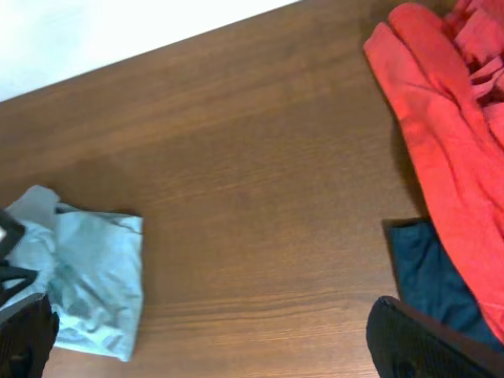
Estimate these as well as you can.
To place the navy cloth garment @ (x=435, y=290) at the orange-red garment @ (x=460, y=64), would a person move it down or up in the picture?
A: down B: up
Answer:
B: up
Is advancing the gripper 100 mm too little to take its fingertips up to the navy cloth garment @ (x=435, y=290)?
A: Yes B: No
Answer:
A: Yes
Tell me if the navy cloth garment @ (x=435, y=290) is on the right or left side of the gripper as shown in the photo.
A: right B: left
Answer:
A: right
